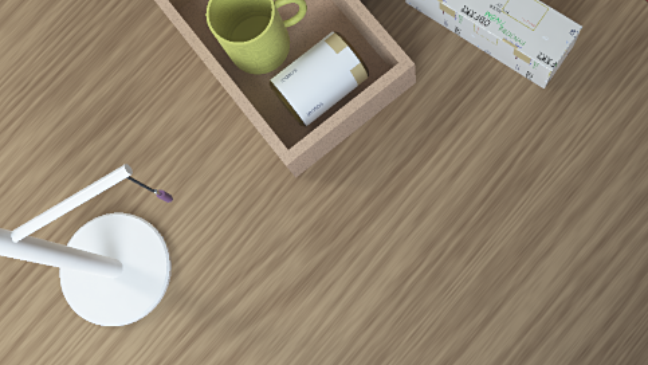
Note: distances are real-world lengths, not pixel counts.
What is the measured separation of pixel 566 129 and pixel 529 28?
5.56 inches

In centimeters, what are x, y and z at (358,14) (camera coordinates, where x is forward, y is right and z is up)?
(105.1, 4.3, 21.0)

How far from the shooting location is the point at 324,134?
1028 mm

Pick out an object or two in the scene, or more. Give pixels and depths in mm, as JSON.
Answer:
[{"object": "mug", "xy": [247, 19], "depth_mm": 1142}, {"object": "box", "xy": [490, 12], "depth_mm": 1031}, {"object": "can", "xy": [319, 78], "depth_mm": 1042}]

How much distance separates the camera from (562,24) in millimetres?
1017

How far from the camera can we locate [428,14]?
110.8 centimetres

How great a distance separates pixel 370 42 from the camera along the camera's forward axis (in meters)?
1.101

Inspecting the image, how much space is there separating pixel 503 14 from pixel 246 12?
0.337 metres

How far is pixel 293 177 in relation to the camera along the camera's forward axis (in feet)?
3.610

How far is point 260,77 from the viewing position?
1.128 meters

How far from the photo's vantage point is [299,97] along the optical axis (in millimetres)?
1041

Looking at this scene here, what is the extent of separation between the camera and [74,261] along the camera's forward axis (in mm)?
948

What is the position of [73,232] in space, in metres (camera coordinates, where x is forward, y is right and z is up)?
(1.124, -0.326, -0.065)
